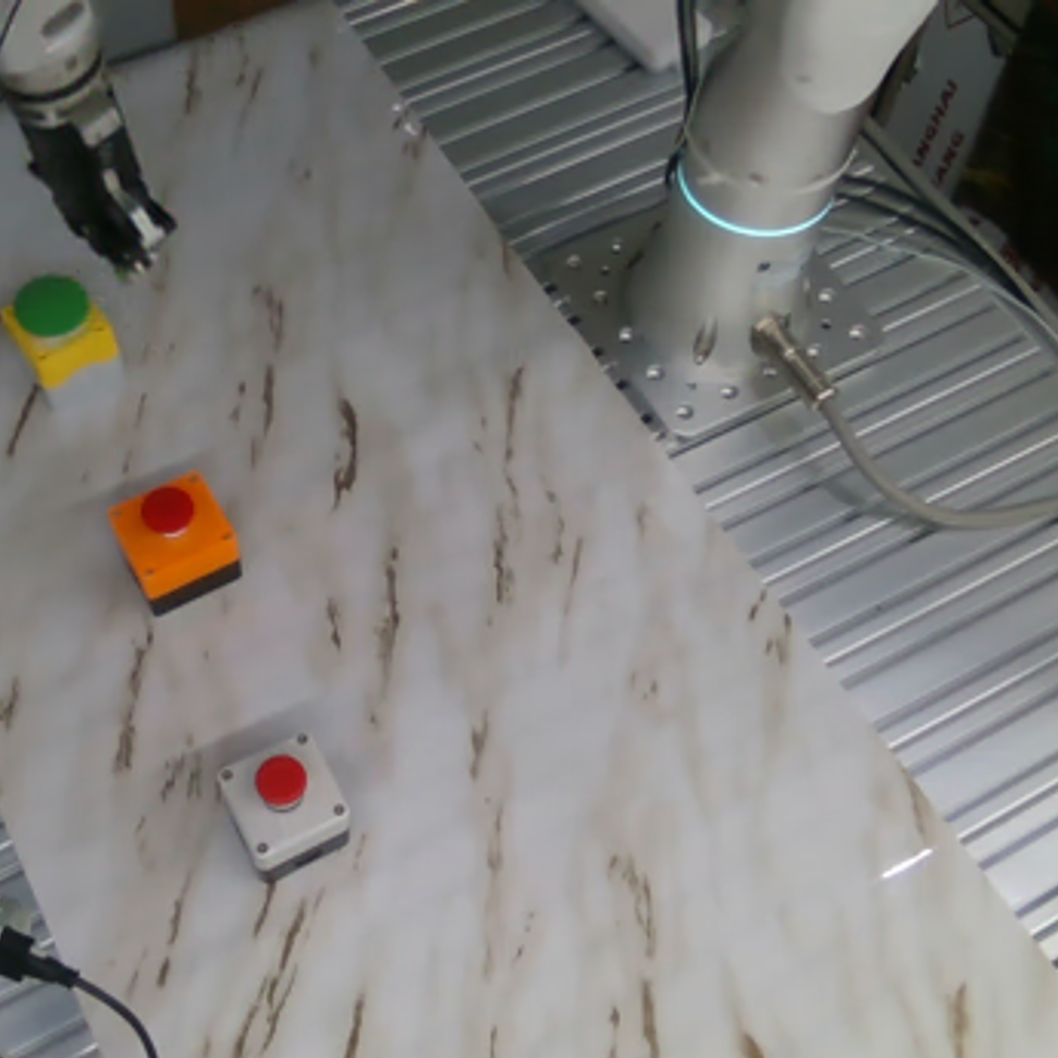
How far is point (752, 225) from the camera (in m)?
1.08
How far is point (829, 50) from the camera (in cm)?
92.4
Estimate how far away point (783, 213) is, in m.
1.07
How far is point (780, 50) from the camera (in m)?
0.94
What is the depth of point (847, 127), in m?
1.01
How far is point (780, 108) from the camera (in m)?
0.98
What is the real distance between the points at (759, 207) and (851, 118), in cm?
9.2
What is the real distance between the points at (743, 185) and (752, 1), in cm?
14.9
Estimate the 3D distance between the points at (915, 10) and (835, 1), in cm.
7.6
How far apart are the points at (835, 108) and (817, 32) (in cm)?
9.1
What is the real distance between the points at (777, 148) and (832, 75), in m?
0.07
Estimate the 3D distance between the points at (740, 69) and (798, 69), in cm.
5.4
